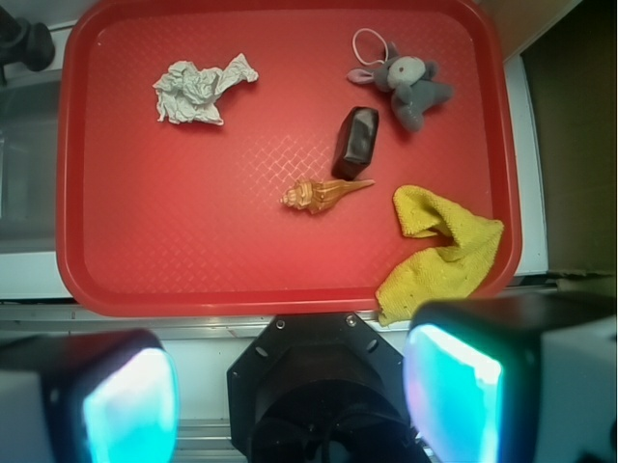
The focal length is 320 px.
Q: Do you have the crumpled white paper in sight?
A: yep
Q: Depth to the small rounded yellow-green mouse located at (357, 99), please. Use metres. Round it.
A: small rounded yellow-green mouse not visible
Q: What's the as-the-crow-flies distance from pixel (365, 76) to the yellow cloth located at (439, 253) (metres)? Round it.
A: 0.17 m
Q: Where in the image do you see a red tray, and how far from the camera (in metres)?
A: (165, 251), 0.28 m
